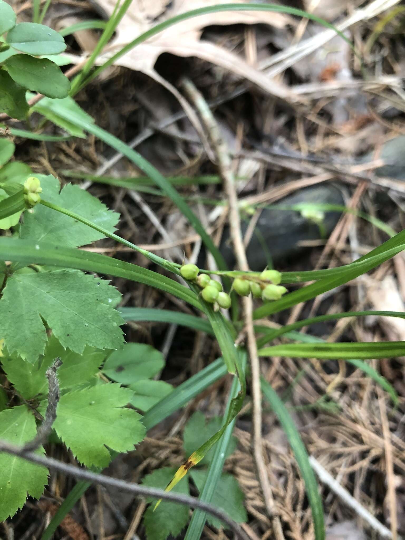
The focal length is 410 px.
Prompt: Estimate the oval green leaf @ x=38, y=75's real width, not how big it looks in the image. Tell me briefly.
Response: Close to 1.2cm.

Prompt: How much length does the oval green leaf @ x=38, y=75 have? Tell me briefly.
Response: 2.4cm end to end.

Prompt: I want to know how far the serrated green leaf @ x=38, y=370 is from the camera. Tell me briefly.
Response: Approximately 15.1cm.

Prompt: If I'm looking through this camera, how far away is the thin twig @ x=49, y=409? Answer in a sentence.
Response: The thin twig @ x=49, y=409 sits about 12.1cm away.

